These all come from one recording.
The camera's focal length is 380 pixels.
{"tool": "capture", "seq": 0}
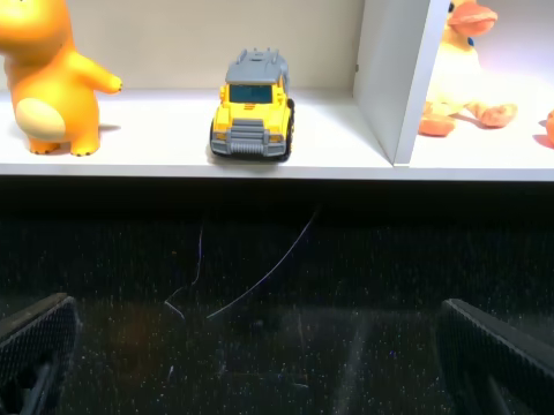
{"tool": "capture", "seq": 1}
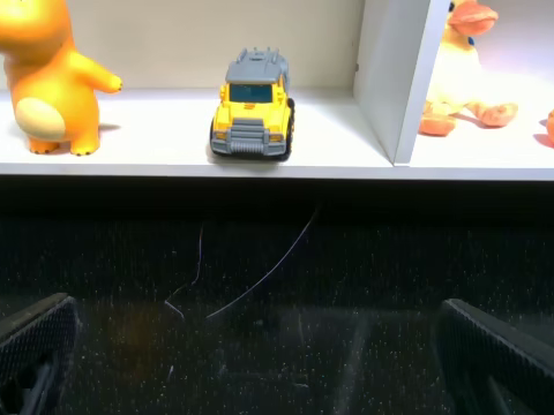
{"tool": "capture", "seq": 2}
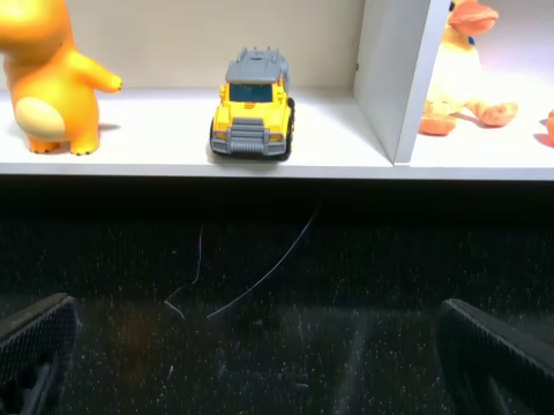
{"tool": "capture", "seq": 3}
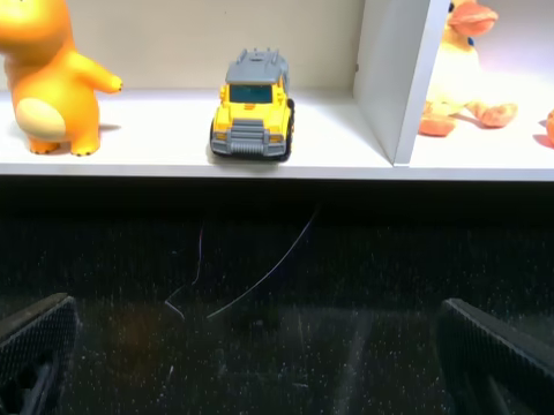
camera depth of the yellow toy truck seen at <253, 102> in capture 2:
26.5 cm
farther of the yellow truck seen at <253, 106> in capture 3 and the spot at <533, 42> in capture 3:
The spot at <533, 42> in capture 3
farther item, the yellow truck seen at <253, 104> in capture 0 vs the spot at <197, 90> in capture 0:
The spot at <197, 90> in capture 0
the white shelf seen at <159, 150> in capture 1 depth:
30.7 cm
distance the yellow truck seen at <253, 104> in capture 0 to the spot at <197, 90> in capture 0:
21.2 cm
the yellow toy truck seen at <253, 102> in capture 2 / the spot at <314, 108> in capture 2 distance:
14.3 cm
